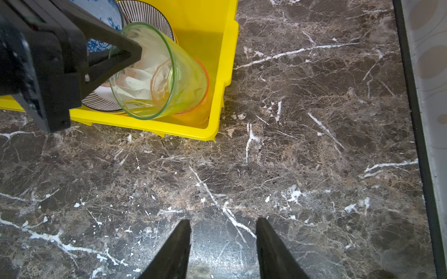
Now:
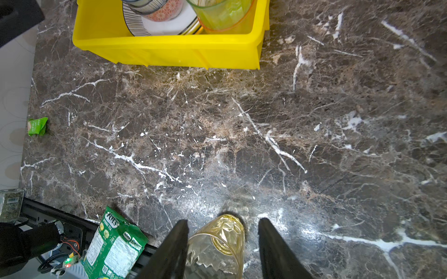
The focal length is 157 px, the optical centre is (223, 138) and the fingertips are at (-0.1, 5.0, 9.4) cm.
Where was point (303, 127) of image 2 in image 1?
[256, 198]
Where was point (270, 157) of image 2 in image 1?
[227, 230]
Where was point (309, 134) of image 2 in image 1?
[262, 205]
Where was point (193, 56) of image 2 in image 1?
[150, 130]
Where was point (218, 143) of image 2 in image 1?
[174, 215]
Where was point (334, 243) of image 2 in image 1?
out of view
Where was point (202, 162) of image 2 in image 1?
[155, 238]
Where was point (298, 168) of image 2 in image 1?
[253, 240]
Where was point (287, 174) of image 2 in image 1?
[244, 247]
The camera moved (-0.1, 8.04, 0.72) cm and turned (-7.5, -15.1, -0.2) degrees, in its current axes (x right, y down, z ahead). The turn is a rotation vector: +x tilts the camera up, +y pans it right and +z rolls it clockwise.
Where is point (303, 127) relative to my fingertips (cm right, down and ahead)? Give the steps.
Match in image 1: (256, 198)
Lens distortion: small, but non-square pixels can throw off triangulation
Depth ~ 25.3 cm
Right of the camera ~ 12.9 cm
Down from the camera ~ -1.6 cm
From the fingertips = (right, down, depth) - fingertips = (12.9, -1.6, 25.3) - (-0.1, 5.0, 9.4) = (13.0, -6.6, 15.9) cm
Between the fingers? no
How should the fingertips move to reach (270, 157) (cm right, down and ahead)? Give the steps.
Match in image 1: (227, 230)
Lens distortion: small, but non-square pixels can throw off triangulation
Depth ~ 26.6 cm
Right of the camera = (x - centre x) * depth / focal length = (270 - 223) * 26.6 / 157 = 8.0 cm
Down from the camera = (y - centre y) * depth / focal length = (157 - 138) * 26.6 / 157 = 3.2 cm
From the fingertips = (right, down, depth) - fingertips = (8.0, 3.2, 26.6) - (-0.1, 5.0, 9.4) = (8.1, -1.8, 17.2) cm
Between the fingers? no
